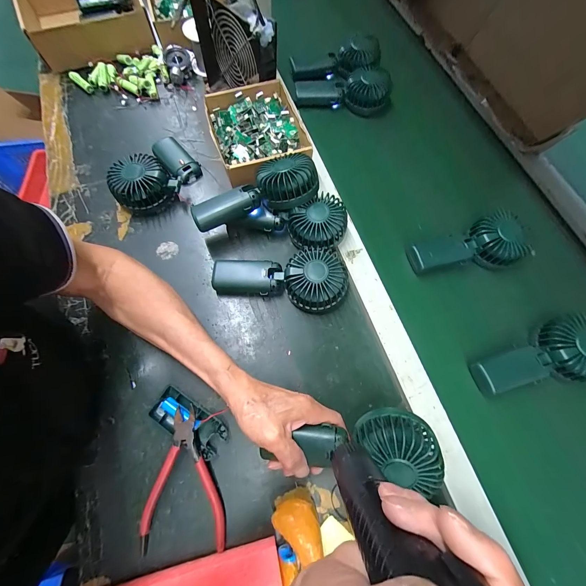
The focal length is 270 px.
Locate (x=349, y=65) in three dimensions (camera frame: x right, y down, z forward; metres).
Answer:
(0.116, -0.461, 0.559)

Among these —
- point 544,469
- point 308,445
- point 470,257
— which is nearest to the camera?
point 308,445

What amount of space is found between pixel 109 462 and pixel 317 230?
1.258ft

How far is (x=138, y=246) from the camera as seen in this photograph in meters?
0.413

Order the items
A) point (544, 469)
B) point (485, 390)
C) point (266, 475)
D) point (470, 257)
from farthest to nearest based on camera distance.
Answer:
point (544, 469), point (470, 257), point (485, 390), point (266, 475)

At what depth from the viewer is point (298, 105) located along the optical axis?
20.74 inches

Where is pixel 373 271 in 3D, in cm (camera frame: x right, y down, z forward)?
(12.1, -3.2, 41.2)

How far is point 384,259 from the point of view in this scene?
2.317 feet

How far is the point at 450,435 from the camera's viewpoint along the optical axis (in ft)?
1.089

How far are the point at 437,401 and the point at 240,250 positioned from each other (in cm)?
34.2

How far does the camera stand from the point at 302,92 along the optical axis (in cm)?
50.6

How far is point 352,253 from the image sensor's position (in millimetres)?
420

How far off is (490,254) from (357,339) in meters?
0.238

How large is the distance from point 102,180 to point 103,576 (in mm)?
511

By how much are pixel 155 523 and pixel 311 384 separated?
8.99 inches

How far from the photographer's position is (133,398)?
34.3 centimetres

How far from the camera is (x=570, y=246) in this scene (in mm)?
518

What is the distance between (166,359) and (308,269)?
0.222 meters

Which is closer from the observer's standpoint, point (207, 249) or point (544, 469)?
point (207, 249)

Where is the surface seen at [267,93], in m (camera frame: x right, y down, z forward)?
(-0.044, -0.338, 0.467)

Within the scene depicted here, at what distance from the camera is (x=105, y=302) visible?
33.3cm

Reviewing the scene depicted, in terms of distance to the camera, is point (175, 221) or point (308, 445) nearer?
point (308, 445)

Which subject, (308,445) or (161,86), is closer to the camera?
(308,445)
